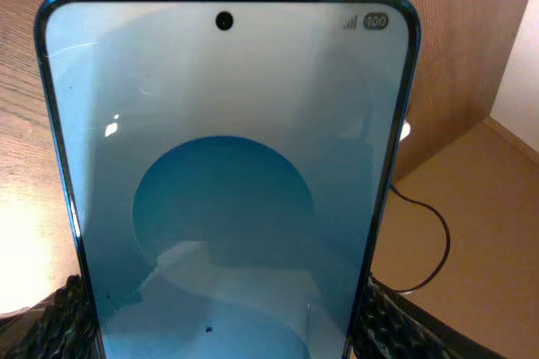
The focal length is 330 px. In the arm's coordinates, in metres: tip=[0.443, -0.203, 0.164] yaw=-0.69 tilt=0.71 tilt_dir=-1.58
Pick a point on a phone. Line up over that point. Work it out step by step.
Phone: at (229, 103)
Where the gripper would land: (222, 294)
Offset right in the image ≈ 0.013 m
Offset up in the image ≈ 0.051 m
Image right, in the arm's axes = (cos(yaw), sin(yaw)) = (cos(-0.69), sin(-0.69)) = (0.771, -0.637)
Image up, in the arm's axes = (-sin(yaw), cos(yaw)) = (0.637, 0.771)
Move = offset right * image right + offset up * image up = 0.013 * (0.771, -0.637) + 0.051 * (0.637, 0.771) = (0.043, 0.031) m
Target = tip + move = (0.443, -0.203) + (0.043, 0.031) = (0.486, -0.172) m
Distance to move = sqrt(0.043^2 + 0.031^2) = 0.053 m
Lined up already (within 0.02 m)? 0.053 >= 0.02, so no
